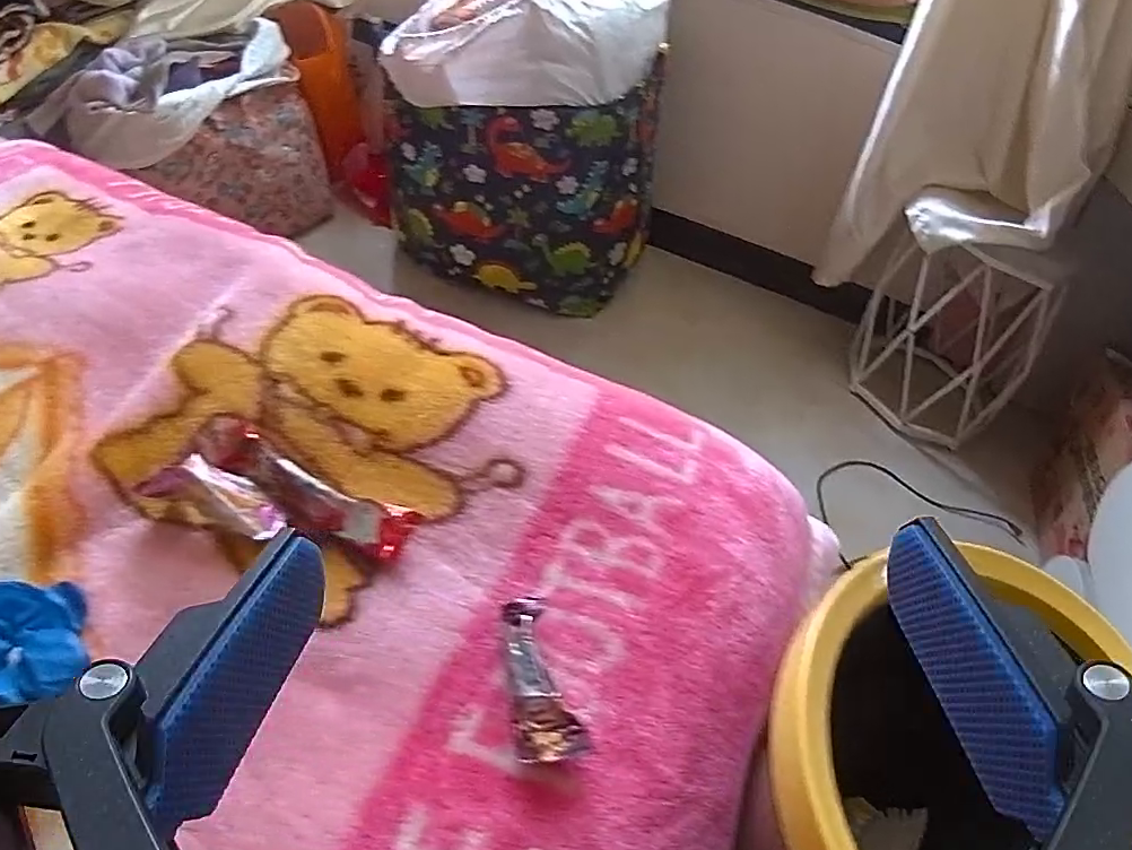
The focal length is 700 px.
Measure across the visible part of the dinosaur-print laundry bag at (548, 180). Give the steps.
Physical size: about 50.1 cm
Edges: (391, 180), (651, 180)
Size in pixels = 651 - 391 = 260 px
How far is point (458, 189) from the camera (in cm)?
120.1
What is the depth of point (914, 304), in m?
1.16
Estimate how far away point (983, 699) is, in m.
0.07
